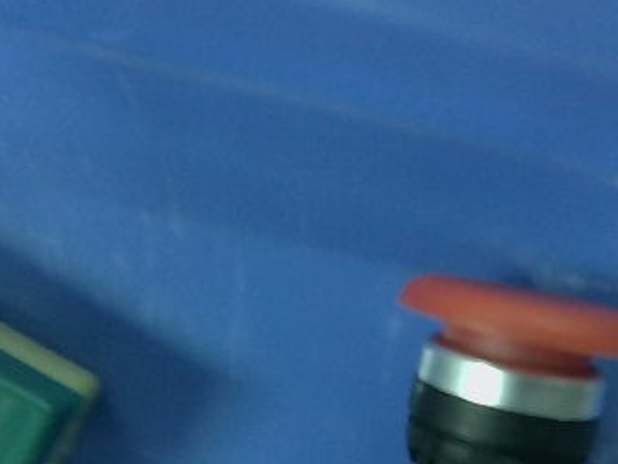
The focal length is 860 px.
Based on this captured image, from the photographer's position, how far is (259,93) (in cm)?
18.4

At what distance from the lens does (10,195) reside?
0.186 m

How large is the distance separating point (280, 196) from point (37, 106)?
2.10 inches

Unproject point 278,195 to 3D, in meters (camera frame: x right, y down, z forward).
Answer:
(-0.006, -0.008, 0.183)

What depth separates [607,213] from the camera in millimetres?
180

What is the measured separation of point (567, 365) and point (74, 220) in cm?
10.6

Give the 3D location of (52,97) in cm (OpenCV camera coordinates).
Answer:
(-5.3, -2.8, 18.6)

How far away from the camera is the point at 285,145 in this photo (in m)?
0.183

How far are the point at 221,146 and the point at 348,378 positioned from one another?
56 mm

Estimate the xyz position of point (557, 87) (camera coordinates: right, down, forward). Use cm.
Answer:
(5.0, -2.9, 17.0)

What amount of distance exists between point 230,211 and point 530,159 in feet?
0.211

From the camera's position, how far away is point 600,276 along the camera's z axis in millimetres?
180

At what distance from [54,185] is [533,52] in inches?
4.00

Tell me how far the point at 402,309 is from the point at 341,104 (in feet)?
0.148

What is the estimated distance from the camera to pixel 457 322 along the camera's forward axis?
13.3 centimetres

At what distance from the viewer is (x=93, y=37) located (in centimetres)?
18.5

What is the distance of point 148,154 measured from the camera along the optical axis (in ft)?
0.605

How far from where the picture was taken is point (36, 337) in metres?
0.184
